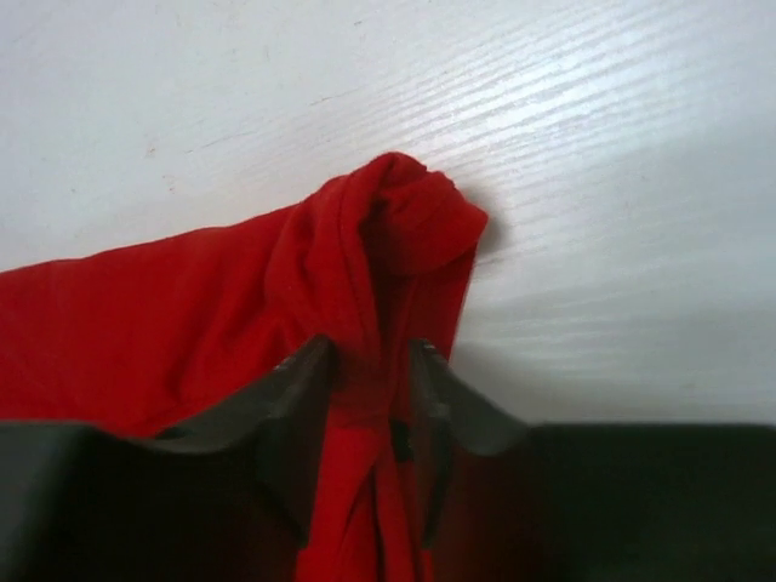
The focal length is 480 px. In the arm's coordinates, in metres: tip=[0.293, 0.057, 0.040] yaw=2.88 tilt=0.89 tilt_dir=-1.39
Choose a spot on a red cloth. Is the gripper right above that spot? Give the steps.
Red cloth: pixel (125, 340)
Going straight down, the gripper lands at: (368, 351)
Offset right in the picture: about -0.140 m
Offset up in the picture: about -0.013 m (measured parallel to the ground, though from here the point appears above the landing spot)
Picture right, in the arm's axes = (cos(yaw), sin(yaw)) = (cos(2.88), sin(2.88)) = (-0.966, 0.259)
Picture up, in the arm's axes = (-sin(yaw), cos(yaw)) = (-0.259, -0.966)
Move = offset right * picture right + offset up * picture up = -0.140 * (-0.966, 0.259) + (-0.013) * (-0.259, -0.966) = (0.139, -0.024) m
Goal = tip + move = (0.293, 0.057) + (0.139, -0.024) = (0.432, 0.033) m
Length of the move = sqrt(0.139^2 + (-0.024)^2) = 0.141 m
Lined up (within 0.02 m)? 0.141 >= 0.02, so no
